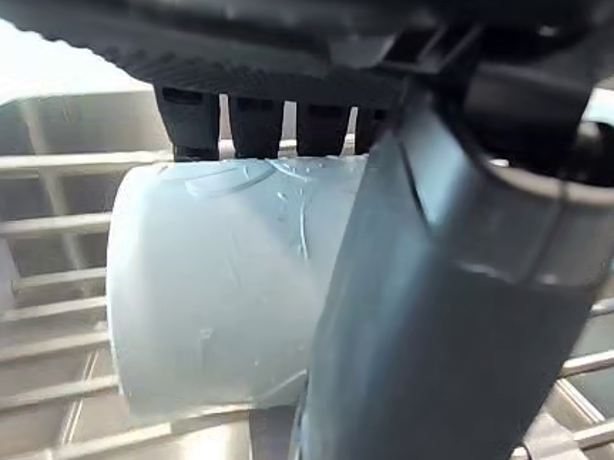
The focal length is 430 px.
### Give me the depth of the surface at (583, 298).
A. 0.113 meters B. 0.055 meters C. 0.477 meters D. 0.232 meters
B

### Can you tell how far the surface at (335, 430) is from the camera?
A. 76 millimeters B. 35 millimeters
A

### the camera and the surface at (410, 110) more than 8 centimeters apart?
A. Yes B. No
B

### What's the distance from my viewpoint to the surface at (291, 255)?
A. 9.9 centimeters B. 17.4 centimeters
A

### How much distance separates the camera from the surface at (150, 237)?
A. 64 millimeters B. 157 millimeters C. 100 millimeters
C

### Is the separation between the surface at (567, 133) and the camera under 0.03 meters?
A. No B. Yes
A

